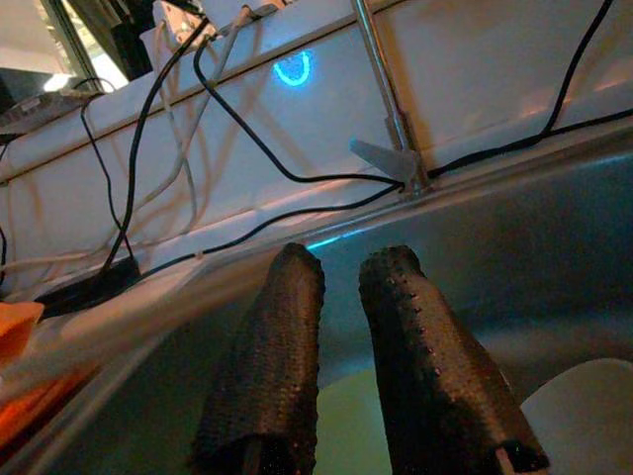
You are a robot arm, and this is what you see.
> Which is farther from the spot the photo was taken from, point (623, 184) or point (507, 152)?
point (507, 152)
> Is it the case that point (570, 97) lies farther from the camera than point (121, 262)? Write 1 for yes and 0 for no.
0
> Does point (351, 134) fall at a range of less than 0.2 m from the camera? Write 1 for yes and 0 for no.
0
> What depth does the camera see point (439, 216) at (meters)? Number only.
0.389
> From the camera, how far is point (474, 20) (meters)? Number only.
0.397
